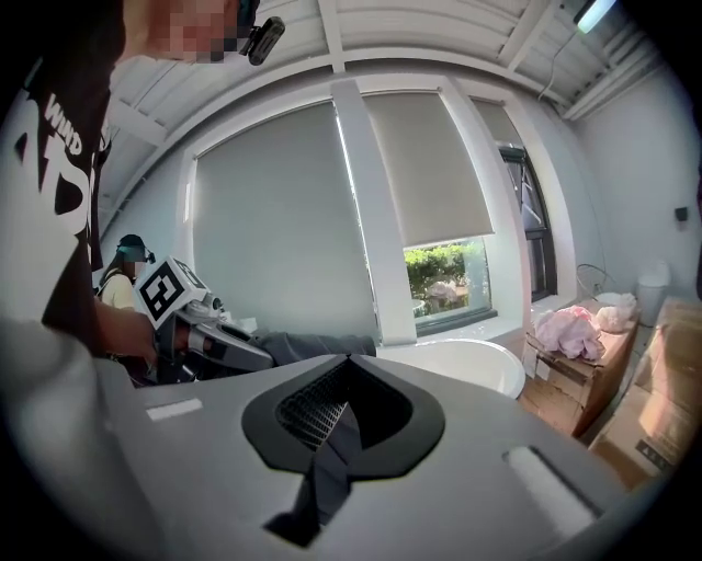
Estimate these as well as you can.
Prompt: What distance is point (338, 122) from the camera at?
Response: 104.3 cm

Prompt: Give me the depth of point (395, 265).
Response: 90.8 cm

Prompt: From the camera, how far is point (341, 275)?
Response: 110.2 cm

